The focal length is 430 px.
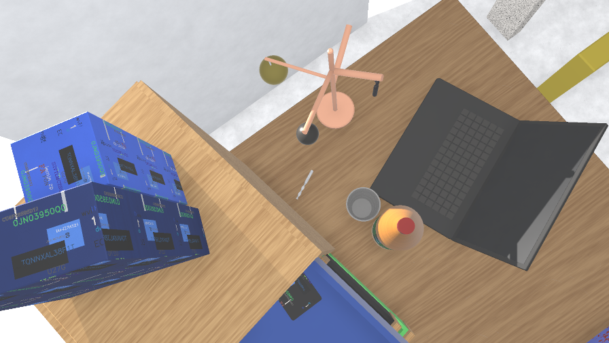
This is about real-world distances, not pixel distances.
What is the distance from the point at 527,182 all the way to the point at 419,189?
0.780 feet

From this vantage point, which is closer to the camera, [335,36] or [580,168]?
[580,168]

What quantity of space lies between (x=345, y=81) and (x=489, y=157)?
0.413m

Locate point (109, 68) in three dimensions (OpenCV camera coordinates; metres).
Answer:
(-0.507, -0.268, 1.125)

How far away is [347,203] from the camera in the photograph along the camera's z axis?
0.996 meters

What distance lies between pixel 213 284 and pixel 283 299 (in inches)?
6.23

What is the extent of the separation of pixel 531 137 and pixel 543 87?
640 mm

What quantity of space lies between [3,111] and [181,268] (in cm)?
80.8

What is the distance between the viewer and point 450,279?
104.2cm

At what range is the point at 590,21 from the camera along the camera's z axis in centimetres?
178.6

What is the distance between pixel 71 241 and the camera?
11.67 inches

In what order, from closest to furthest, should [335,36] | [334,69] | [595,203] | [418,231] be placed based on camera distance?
[418,231] < [334,69] < [595,203] < [335,36]

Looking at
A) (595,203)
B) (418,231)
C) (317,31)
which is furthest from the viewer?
(317,31)

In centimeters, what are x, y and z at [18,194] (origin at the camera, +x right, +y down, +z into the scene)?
(-125.4, 10.3, 189.9)

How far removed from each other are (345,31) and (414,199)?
0.437 metres

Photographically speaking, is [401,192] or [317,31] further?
[317,31]

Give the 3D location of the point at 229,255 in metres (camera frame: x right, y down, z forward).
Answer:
(-0.088, 0.099, 0.509)

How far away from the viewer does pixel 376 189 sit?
42.65 inches

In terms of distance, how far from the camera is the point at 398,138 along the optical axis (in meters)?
1.112

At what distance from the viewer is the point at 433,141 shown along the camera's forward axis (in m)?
1.090

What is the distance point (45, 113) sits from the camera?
1.121 metres

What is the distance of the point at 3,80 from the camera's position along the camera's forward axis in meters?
0.950
